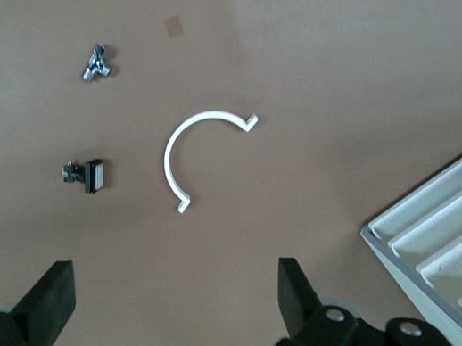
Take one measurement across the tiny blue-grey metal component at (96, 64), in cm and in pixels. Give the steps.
True size ~ 3.6 cm
Edges: (89, 61), (111, 71)
Apparent size = sqrt((111 - 89)**2 + (71 - 61)**2) = 24 px
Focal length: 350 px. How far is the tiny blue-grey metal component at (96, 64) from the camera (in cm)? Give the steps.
Depth = focal length * true size / apparent size = 350 * 3.6 / 24 = 52.5 cm
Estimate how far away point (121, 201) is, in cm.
57.9
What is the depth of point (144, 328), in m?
0.62
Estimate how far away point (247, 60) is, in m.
0.55
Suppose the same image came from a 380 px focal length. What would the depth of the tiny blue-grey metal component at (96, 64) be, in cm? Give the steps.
Depth = focal length * true size / apparent size = 380 * 3.6 / 24 = 57.0 cm
